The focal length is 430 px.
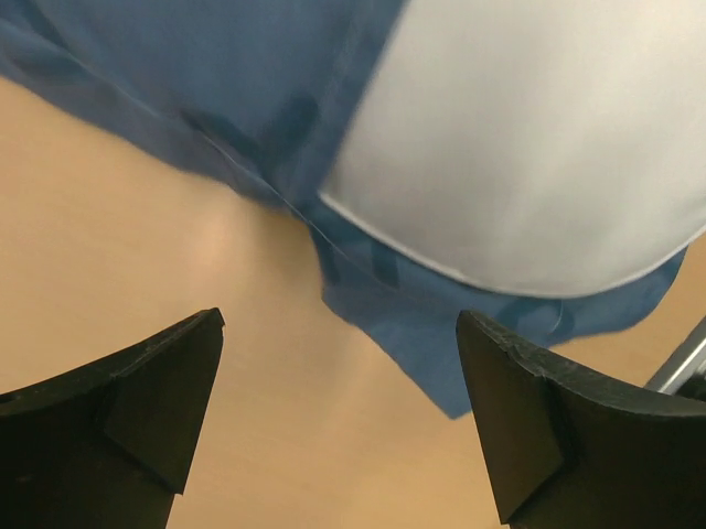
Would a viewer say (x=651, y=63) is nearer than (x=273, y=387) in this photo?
Yes

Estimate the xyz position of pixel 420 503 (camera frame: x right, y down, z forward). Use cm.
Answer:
(4.2, 15.0, 27.6)

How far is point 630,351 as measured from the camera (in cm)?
24.1

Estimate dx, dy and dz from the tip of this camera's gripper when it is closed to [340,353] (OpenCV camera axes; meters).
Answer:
(-0.003, 0.029, 0.086)

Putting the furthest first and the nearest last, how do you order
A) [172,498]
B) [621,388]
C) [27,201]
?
[27,201], [172,498], [621,388]

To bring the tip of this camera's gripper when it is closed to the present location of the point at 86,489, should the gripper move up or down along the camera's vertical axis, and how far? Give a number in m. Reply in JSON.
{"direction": "down", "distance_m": 0.022}

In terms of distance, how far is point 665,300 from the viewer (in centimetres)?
23.0

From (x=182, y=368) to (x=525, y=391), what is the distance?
0.283ft

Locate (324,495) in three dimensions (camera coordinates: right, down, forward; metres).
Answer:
(-0.020, 0.142, 0.271)

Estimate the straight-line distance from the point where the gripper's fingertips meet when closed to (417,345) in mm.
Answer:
95

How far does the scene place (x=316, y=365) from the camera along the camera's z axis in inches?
9.35

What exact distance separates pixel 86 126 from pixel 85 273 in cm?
7.2

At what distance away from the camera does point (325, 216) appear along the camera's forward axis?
152mm

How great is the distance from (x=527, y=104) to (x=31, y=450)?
0.133 metres

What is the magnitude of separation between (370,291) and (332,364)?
5.0 cm

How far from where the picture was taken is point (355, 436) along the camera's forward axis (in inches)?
10.07

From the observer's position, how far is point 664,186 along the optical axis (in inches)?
5.27

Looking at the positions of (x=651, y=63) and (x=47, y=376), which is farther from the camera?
(x=47, y=376)

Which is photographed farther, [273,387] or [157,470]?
[273,387]

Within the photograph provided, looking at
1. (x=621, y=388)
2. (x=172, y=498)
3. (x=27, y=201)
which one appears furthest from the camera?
(x=27, y=201)

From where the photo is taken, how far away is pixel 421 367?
238mm

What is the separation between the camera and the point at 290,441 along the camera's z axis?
25.5 centimetres

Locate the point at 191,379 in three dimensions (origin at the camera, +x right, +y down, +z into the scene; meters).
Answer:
(-0.047, 0.031, 0.122)

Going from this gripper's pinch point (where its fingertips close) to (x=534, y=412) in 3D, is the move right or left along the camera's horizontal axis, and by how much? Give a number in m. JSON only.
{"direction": "right", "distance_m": 0.042}

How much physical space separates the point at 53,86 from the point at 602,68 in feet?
0.666

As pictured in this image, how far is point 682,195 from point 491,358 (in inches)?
3.41

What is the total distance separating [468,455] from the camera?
0.864ft
